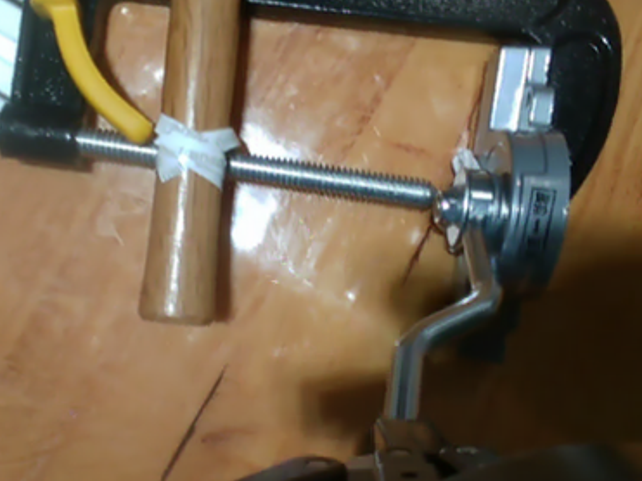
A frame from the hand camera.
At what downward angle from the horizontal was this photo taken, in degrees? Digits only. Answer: 89
